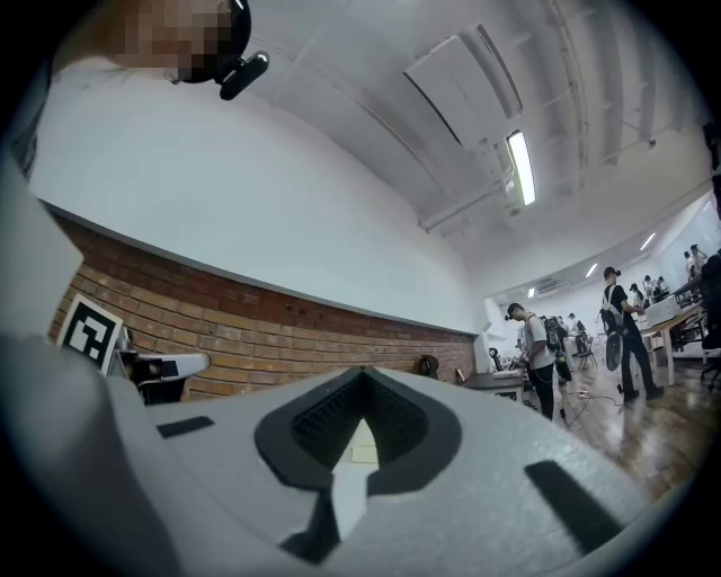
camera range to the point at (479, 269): 3066 mm.
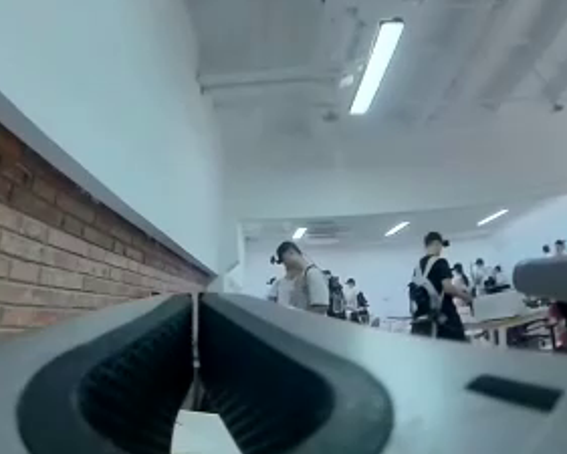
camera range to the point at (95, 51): 639 mm.
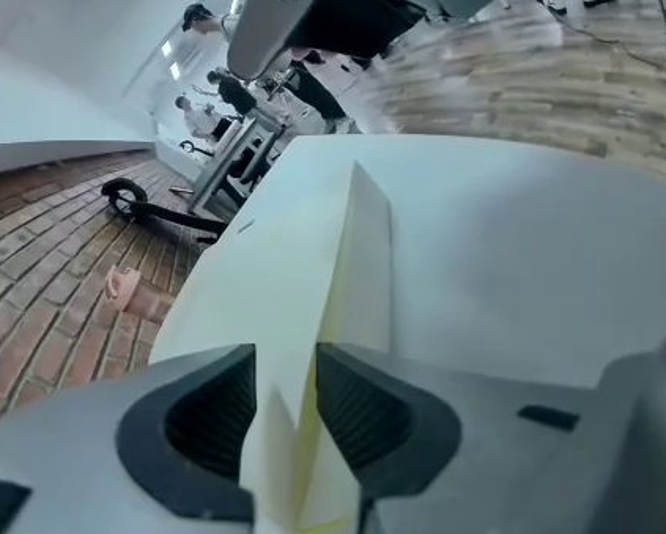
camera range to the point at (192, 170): 2362 mm.
